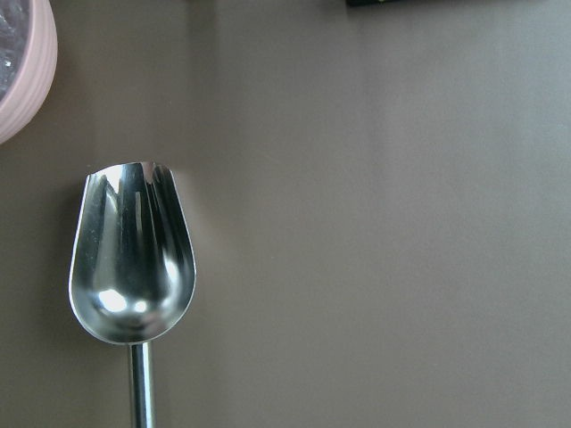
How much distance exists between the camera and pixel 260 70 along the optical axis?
14.12 inches

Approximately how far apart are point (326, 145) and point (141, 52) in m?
0.179

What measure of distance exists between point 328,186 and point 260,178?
60 millimetres

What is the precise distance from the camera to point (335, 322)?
0.362 m

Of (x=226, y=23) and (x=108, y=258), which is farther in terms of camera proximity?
(x=226, y=23)

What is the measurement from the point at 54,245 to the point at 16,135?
10.0cm

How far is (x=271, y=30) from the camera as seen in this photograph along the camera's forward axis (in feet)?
1.178

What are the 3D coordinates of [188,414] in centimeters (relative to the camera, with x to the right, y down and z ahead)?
(-8.5, 17.5, 35.7)

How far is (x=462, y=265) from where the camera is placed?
366 millimetres

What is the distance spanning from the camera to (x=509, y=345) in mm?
368

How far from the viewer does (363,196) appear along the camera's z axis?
1.189 ft

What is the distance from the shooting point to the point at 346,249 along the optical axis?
14.25 inches

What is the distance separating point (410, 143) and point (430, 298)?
0.138 metres

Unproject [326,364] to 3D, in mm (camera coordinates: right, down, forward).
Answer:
(35, 133, 361)

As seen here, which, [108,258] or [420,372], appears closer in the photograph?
[108,258]

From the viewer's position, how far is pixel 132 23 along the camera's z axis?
0.354 meters

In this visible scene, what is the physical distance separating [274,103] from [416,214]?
158 millimetres

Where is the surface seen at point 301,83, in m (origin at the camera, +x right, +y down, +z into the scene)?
(0.013, -0.113, 0.360)

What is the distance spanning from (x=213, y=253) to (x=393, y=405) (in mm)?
207

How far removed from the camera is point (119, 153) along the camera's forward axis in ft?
1.162

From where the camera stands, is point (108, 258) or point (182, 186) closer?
point (108, 258)
